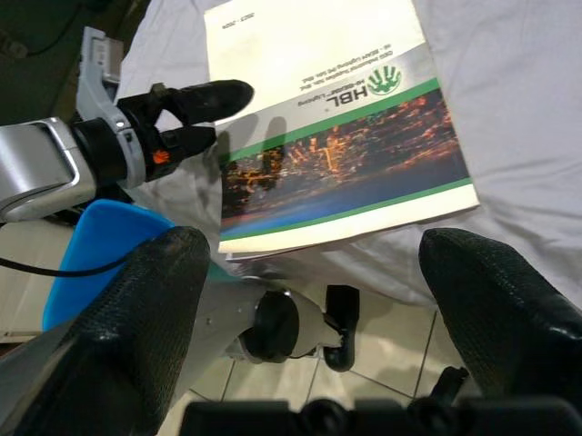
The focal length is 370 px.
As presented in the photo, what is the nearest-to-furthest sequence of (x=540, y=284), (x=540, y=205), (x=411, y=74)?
(x=540, y=284) → (x=540, y=205) → (x=411, y=74)

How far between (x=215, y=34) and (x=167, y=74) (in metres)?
0.068

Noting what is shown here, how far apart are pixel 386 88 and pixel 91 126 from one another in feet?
0.695

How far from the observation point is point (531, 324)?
6.1cm

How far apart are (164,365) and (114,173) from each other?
0.218 m

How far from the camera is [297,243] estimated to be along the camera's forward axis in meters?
0.277

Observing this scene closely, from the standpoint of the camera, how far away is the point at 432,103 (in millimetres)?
256

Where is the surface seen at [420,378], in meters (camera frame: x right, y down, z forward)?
(0.235, 0.299, 0.671)

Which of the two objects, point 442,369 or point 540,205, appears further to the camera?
point 442,369

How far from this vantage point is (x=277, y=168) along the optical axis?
0.991 ft

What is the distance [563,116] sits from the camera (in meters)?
0.219

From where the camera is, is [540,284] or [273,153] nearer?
[540,284]

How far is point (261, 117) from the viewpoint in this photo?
32.6 centimetres

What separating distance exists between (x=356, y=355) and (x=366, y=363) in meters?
0.026

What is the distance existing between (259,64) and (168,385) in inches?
12.44

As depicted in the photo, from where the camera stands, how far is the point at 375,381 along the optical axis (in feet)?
2.307

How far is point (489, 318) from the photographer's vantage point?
72 mm

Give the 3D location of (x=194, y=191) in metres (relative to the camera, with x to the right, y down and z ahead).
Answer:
(-0.095, -0.023, 0.356)

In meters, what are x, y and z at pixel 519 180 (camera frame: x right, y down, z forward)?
(0.138, -0.021, 0.222)

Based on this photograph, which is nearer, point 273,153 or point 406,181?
point 406,181

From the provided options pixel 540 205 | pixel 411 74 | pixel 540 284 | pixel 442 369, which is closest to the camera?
pixel 540 284

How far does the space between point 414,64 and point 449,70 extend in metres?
0.026

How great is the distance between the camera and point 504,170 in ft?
0.744
